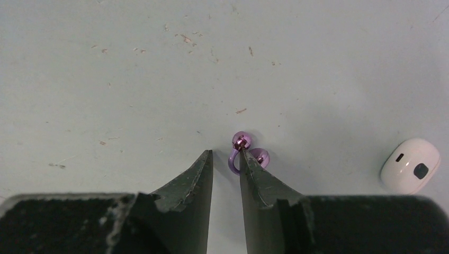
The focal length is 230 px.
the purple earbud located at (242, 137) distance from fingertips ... 1.5 centimetres
